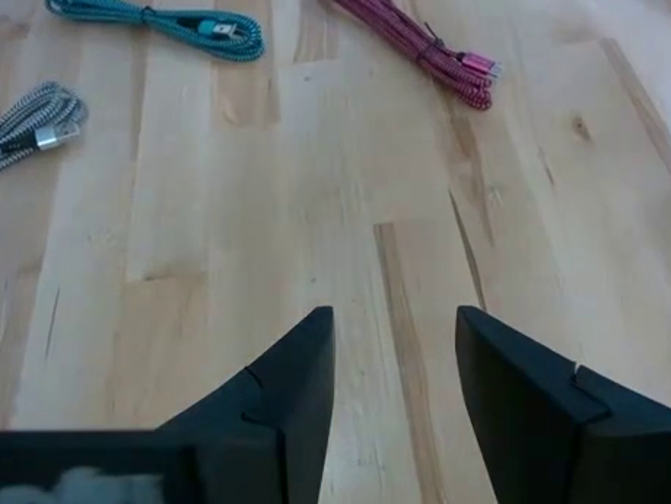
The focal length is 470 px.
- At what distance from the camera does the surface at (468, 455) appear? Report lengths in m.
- approximately 0.20 m
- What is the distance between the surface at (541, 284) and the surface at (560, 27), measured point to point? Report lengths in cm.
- approximately 19 cm
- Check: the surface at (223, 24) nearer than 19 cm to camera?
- no
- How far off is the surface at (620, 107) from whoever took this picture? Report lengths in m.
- approximately 0.27 m
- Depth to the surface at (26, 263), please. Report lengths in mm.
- approximately 262 mm
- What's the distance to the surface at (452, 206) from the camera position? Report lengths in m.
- approximately 0.25 m
